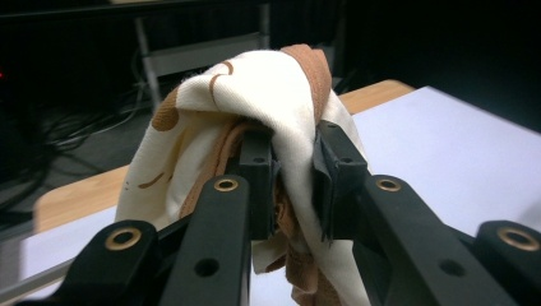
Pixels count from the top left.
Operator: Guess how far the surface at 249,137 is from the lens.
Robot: approximately 0.094 metres
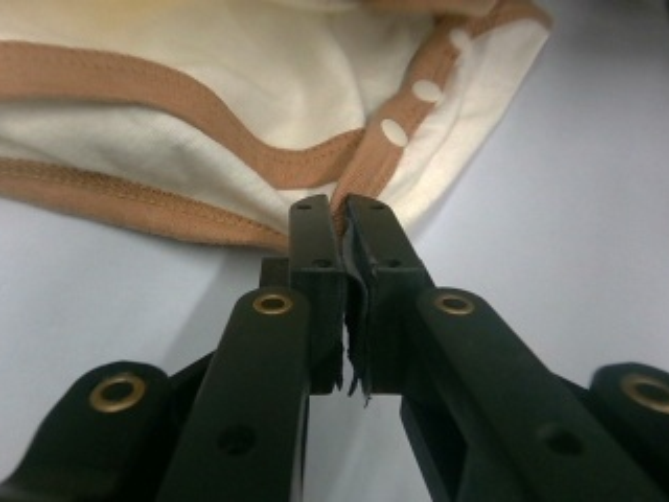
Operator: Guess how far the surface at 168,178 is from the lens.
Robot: approximately 0.096 metres
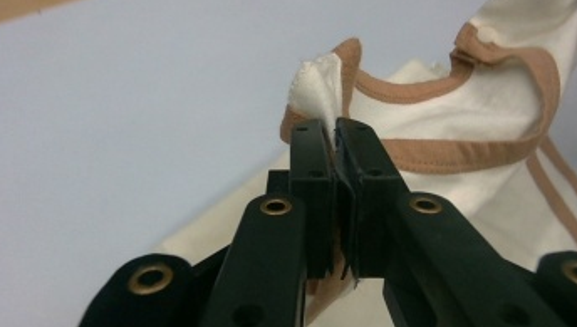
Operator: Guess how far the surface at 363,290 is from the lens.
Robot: approximately 0.193 metres
